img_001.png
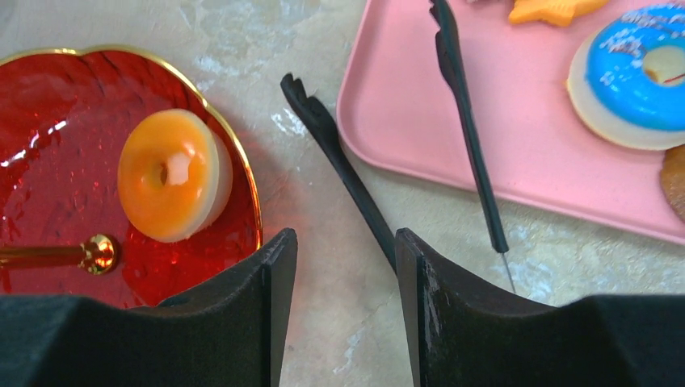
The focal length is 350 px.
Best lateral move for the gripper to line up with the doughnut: left.
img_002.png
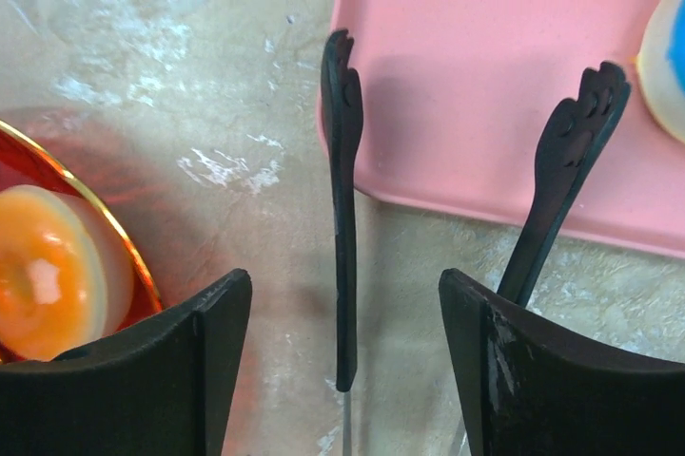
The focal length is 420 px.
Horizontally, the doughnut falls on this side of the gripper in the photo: left
